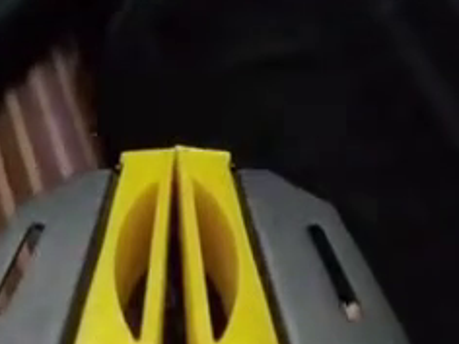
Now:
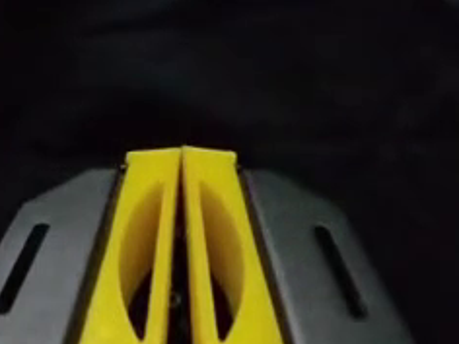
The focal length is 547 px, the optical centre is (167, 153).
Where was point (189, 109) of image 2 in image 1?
[320, 153]
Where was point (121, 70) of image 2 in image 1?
[260, 113]
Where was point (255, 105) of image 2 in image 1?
[376, 152]
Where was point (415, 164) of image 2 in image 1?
out of view
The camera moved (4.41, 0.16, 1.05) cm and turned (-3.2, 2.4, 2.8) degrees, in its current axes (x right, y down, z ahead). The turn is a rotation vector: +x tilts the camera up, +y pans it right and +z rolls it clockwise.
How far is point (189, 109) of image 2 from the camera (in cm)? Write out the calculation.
Match in image 1: (320, 153)
Lens distortion: small
Without the rotation = (320, 153) rotated by (3.2, -2.4, -2.8) degrees = (295, 116)
Shift in x = 295 - 189 = 106 px
Pixels from centre = 295 - 167 = 128 px
Depth = (focal length · move right - pixels from centre · move ahead) / shift = (547 · 4.41 - 128 · 1.05) / 106 = (2412.27 - 134.4) / 106 = 2277.87 / 106 = 21.5 cm
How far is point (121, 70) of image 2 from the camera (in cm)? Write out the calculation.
Match in image 1: (260, 113)
Lens distortion: small
Without the rotation = (260, 113) rotated by (3.2, -2.4, -2.8) degrees = (234, 79)
Shift in x = 234 - 121 = 113 px
Pixels from centre = 234 - 167 = 67 px
Depth = (focal length · move right - pixels from centre · move ahead) / shift = (547 · 4.41 - 67 · 1.05) / 113 = (2412.27 - 70.35) / 113 = 2341.92 / 113 = 20.7 cm
